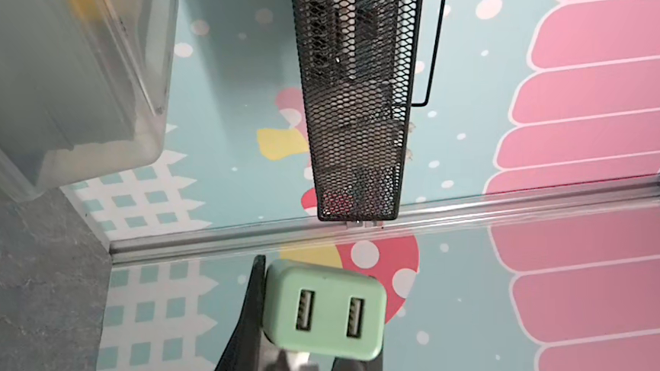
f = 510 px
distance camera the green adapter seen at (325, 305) 18.1 centimetres
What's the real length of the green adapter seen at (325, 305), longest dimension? 4.3 centimetres
